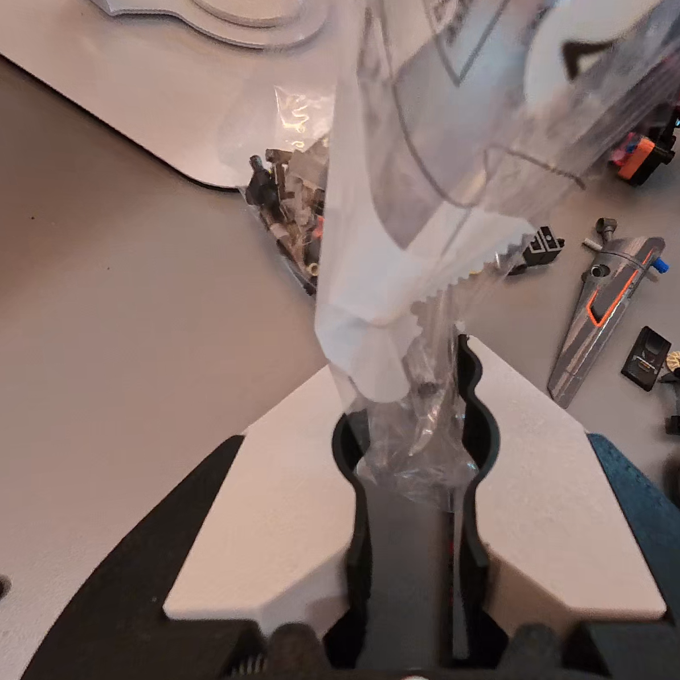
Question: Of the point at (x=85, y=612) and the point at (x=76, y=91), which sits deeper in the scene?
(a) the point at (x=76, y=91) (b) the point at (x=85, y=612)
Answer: a

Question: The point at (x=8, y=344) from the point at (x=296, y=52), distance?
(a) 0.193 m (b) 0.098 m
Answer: a

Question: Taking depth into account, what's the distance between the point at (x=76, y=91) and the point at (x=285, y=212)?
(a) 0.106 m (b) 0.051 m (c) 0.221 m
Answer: a

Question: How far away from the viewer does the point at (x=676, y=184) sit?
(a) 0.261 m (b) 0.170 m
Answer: a

